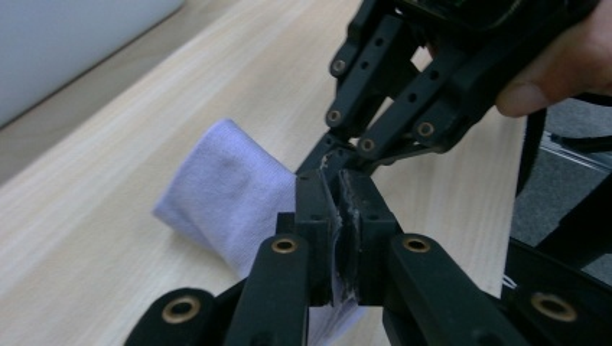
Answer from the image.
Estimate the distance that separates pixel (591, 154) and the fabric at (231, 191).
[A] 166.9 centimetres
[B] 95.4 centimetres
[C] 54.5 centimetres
[A] 166.9 centimetres
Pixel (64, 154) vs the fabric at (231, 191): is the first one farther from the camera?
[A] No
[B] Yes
[B] Yes
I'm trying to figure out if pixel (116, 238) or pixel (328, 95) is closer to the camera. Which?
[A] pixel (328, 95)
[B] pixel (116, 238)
[B] pixel (116, 238)
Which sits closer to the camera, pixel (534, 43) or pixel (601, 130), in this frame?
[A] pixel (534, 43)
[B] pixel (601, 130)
[A] pixel (534, 43)
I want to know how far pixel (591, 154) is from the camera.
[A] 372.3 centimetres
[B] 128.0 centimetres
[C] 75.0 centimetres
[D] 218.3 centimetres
[B] 128.0 centimetres
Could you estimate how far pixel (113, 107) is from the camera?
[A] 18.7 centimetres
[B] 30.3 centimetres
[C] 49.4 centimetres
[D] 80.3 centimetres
[A] 18.7 centimetres
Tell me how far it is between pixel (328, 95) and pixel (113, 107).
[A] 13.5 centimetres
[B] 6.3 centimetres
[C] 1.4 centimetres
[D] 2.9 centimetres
[A] 13.5 centimetres
